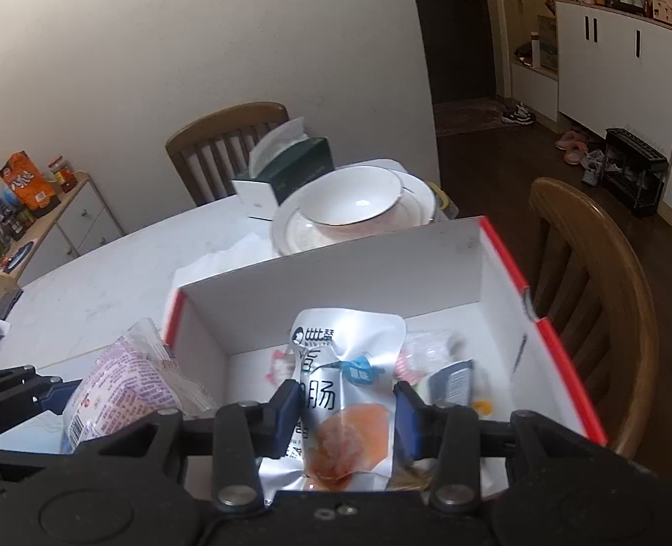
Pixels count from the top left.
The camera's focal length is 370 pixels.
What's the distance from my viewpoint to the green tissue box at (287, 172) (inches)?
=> approximately 20.7 in
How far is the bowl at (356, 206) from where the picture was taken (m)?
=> approximately 0.428 m
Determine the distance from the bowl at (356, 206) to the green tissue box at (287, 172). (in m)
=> approximately 0.153 m
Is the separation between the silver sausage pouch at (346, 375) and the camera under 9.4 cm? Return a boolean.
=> false
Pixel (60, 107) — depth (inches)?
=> approximately 37.4 in
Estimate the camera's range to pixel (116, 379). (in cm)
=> approximately 15.0 cm
